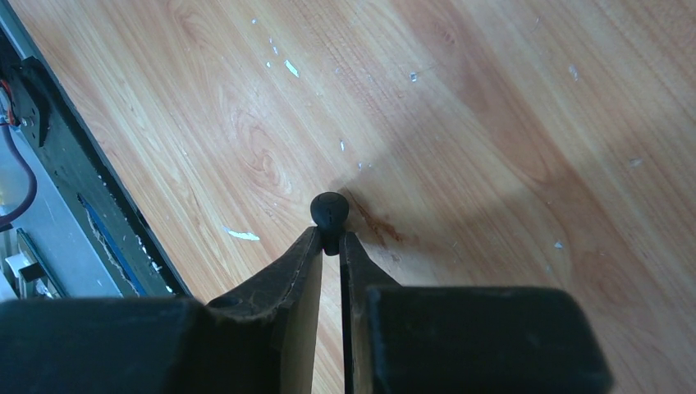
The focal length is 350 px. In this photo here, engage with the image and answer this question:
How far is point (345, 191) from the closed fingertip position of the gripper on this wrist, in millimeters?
20

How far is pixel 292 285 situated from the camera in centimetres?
8.8

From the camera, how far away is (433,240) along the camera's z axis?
0.433 feet

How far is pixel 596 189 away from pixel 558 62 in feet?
0.117

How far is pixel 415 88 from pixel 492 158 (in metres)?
0.033

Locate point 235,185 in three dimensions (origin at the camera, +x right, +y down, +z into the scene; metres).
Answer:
(-0.061, -0.005, 0.195)

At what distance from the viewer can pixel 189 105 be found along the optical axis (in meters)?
0.195

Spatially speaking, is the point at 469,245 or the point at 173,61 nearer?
the point at 469,245

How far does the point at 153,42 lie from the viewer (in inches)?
7.67

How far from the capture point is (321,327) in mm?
193

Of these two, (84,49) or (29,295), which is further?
(29,295)

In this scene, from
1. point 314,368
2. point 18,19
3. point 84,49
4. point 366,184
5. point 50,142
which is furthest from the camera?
point 50,142

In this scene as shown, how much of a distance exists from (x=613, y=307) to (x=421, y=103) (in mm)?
85

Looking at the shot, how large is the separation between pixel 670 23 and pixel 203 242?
244 mm

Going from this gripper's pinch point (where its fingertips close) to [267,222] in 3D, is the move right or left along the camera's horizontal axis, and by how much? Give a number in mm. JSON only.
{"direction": "left", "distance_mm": 36}

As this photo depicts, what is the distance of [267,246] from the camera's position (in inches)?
7.76

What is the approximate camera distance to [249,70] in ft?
0.520

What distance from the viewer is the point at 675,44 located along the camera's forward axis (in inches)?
3.06

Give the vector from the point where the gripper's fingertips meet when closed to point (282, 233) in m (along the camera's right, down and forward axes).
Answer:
(-0.026, 0.002, 0.035)

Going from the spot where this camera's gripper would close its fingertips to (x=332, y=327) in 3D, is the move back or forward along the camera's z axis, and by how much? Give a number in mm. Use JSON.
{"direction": "forward", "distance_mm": 38}

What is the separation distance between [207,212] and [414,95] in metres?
0.159

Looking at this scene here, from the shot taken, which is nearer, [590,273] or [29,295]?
[590,273]

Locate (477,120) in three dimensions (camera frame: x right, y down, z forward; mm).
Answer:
(41, -23, 108)

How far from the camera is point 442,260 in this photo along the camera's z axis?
0.132 metres

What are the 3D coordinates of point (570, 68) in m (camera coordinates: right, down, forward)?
(0.058, -0.033, 0.090)

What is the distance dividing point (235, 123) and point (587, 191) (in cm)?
15.0

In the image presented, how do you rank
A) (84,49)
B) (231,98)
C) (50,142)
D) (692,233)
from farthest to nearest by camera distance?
(50,142) → (84,49) → (231,98) → (692,233)
